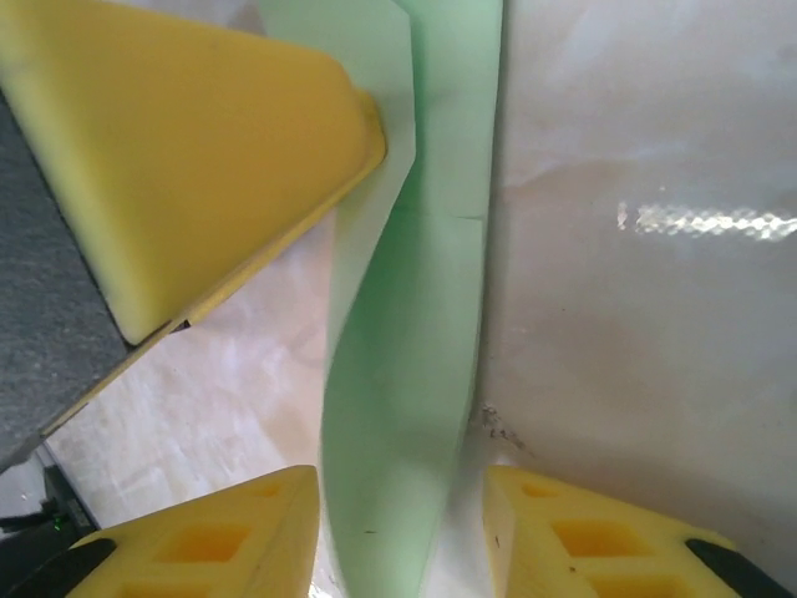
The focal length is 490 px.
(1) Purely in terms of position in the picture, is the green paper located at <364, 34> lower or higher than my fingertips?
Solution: Higher
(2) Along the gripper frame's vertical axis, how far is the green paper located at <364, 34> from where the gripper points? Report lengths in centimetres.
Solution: Up by 7.9cm
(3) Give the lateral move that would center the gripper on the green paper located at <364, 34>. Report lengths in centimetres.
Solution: Left by 0.8cm
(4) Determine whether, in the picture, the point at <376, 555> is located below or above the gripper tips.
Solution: Below
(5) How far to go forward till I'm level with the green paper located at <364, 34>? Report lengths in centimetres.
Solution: Roughly 5.1cm
